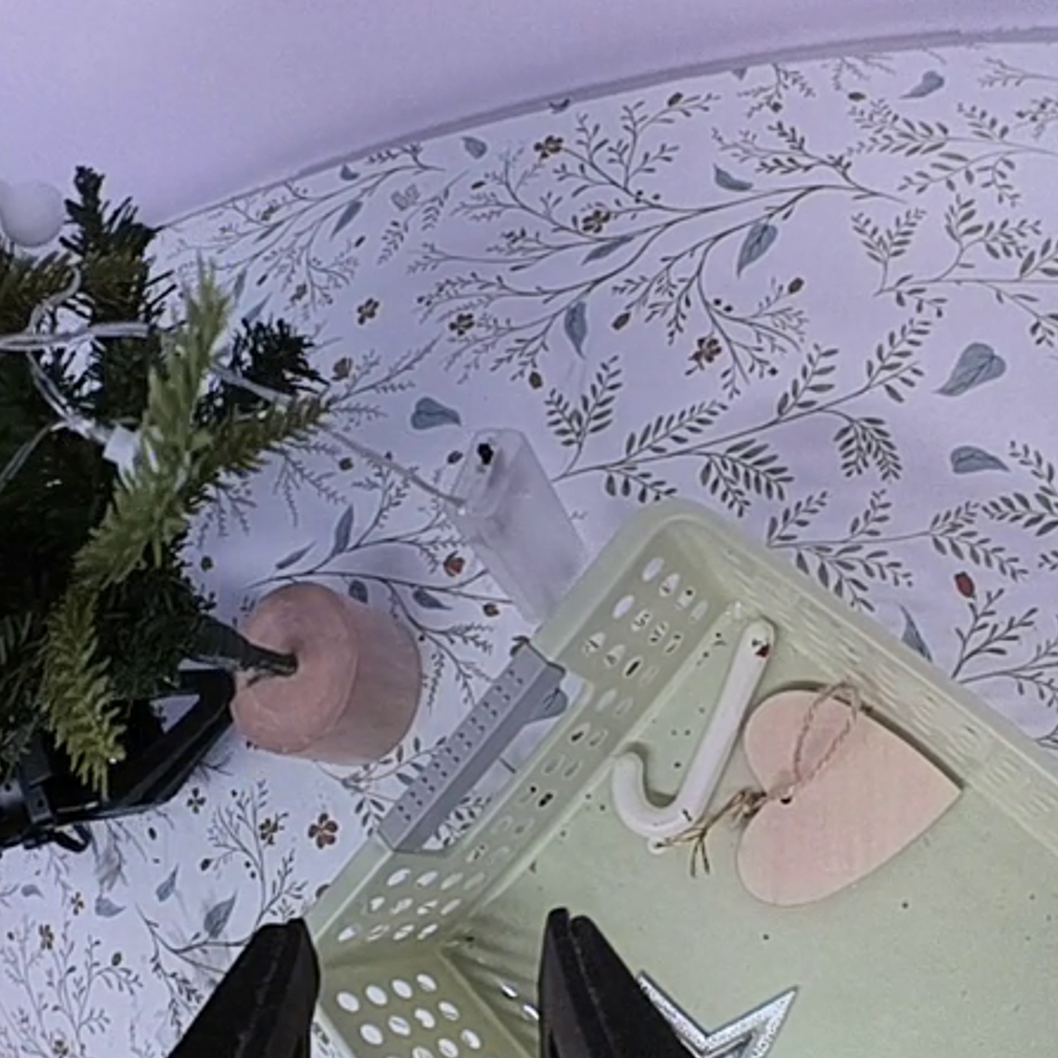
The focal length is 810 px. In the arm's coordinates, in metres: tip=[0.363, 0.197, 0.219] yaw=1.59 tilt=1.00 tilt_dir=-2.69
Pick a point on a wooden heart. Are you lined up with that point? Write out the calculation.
Wooden heart: pixel (845, 793)
Going straight down, the gripper lands at: (744, 889)
Gap right in the image ≈ 0.039 m
Gap up in the image ≈ 0.028 m
Image right, in the arm's axes = (cos(yaw), sin(yaw)) = (cos(1.59), sin(1.59)) = (-0.019, 1.000)
Image up, in the arm's axes = (-sin(yaw), cos(yaw)) = (-1.000, -0.019)
Move = gap right × image right + gap up × image up = 0.039 × (-0.019, 1.000) + 0.028 × (-1.000, -0.019) = (-0.029, 0.038) m
Goal = tip + move = (0.363, 0.197) + (-0.029, 0.038) = (0.334, 0.235) m
Distance to move = √((-0.029)² + 0.038²) = 0.048 m
Lined up (within 0.02 m)? 0.048 ≥ 0.02, so no
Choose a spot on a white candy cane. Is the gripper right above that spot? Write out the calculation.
White candy cane: pixel (729, 717)
Going straight down, the gripper lands at: (744, 889)
Gap right in the image ≈ 0.001 m
Gap up in the image ≈ 0.062 m
Image right, in the arm's axes = (cos(yaw), sin(yaw)) = (cos(1.59), sin(1.59)) = (-0.019, 1.000)
Image up, in the arm's axes = (-sin(yaw), cos(yaw)) = (-1.000, -0.019)
Move = gap right × image right + gap up × image up = 0.001 × (-0.019, 1.000) + 0.062 × (-1.000, -0.019) = (-0.062, 0.000) m
Goal = tip + move = (0.363, 0.197) + (-0.062, 0.000) = (0.301, 0.197) m
Distance to move = √((-0.062)² + 0.000²) = 0.062 m
Lined up (within 0.02 m)? 0.062 ≥ 0.02, so no
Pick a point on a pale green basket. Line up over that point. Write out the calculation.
Pale green basket: pixel (596, 691)
Going straight down, the gripper lands at: (744, 889)
Gap right in the image ≈ -0.036 m
Gap up in the image ≈ 0.073 m
Image right, in the arm's axes = (cos(yaw), sin(yaw)) = (cos(1.59), sin(1.59)) = (-0.019, 1.000)
Image up, in the arm's axes = (-sin(yaw), cos(yaw)) = (-1.000, -0.019)
Move = gap right × image right + gap up × image up = -0.036 × (-0.019, 1.000) + 0.073 × (-1.000, -0.019) = (-0.072, -0.037) m
Goal = tip + move = (0.363, 0.197) + (-0.072, -0.037) = (0.291, 0.160) m
Distance to move = √((-0.072)² + (-0.037)²) = 0.081 m
Lined up before moving (within 0.02 m)? 0.081 ≥ 0.02, so no
